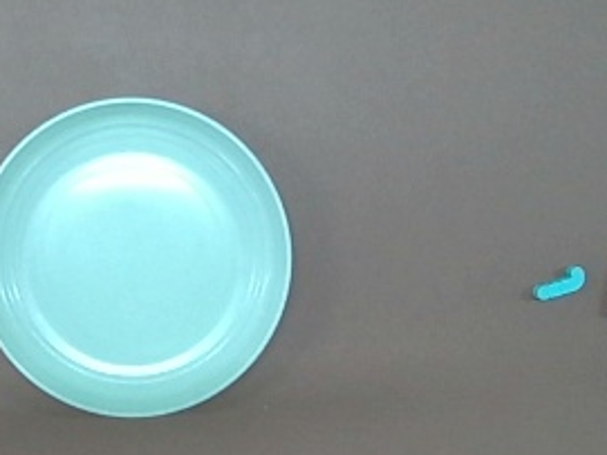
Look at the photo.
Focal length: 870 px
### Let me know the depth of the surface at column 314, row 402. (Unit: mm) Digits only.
580

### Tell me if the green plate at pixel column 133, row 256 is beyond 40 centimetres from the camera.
Yep.

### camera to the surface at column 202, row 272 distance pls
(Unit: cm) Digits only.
55.7

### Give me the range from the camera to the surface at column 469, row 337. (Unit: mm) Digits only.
598

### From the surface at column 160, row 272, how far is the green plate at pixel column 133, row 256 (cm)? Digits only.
2.0

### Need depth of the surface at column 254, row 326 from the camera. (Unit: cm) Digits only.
55.2

